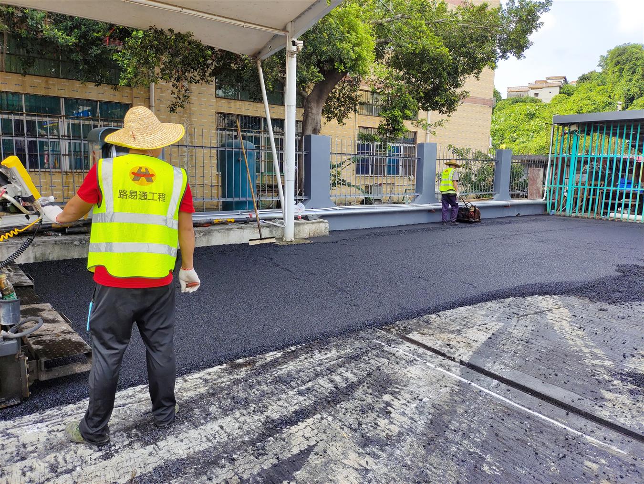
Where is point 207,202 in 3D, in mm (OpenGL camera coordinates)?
(-2237, 763, -9266)

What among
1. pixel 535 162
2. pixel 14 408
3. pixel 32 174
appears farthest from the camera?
pixel 535 162

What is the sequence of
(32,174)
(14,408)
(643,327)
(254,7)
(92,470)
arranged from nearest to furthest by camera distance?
(92,470), (14,408), (643,327), (254,7), (32,174)

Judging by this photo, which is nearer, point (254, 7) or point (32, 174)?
point (254, 7)

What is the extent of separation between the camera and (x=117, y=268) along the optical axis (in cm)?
246

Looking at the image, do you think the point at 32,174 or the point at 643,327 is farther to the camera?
the point at 32,174

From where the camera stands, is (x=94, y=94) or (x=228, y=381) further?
(x=94, y=94)

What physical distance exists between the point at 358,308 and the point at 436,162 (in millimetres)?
8607

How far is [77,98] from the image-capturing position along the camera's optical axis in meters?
13.1

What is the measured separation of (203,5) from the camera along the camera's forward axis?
272 inches

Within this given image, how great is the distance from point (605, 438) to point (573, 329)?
1914 mm

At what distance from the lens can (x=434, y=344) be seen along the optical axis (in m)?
4.00

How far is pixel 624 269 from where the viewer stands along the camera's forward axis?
6.91m

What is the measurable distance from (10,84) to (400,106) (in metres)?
10.3

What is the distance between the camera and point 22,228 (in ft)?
10.7

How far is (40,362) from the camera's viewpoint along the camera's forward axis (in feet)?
10.0

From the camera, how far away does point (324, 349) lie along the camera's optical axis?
387cm

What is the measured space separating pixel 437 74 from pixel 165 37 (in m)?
8.16

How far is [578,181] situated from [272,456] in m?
15.1

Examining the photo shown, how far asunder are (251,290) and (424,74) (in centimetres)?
1027

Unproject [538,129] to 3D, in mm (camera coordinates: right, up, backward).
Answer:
(15653, 8111, -34375)

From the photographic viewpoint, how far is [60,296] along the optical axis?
200 inches

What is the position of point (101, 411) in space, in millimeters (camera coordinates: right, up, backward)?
(-1151, -886, -2484)
